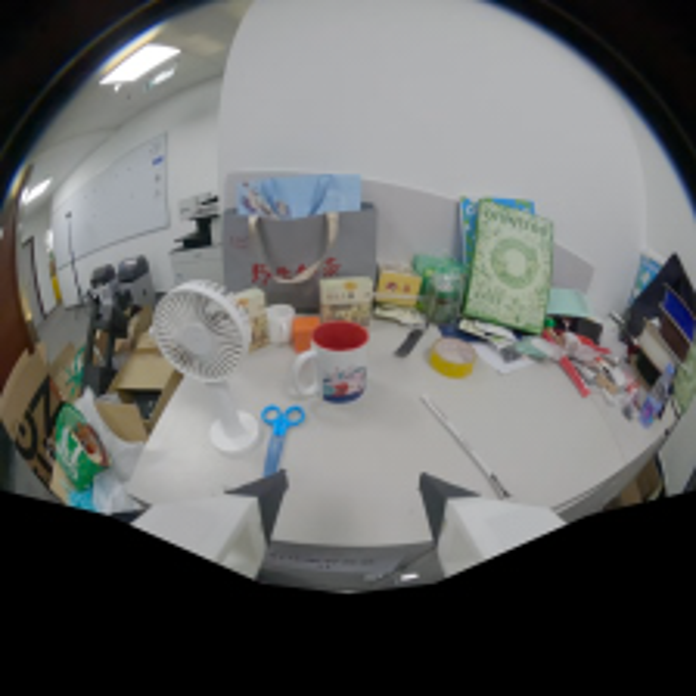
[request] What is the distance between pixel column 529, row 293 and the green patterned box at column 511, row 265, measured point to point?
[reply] around 7.7 cm
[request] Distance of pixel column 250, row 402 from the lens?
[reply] around 38.9 cm
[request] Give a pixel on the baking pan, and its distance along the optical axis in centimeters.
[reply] not visible
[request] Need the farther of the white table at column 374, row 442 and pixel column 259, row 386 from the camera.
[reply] pixel column 259, row 386
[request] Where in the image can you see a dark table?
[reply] no dark table visible
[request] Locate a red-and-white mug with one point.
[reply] column 337, row 361
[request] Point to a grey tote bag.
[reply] column 299, row 256
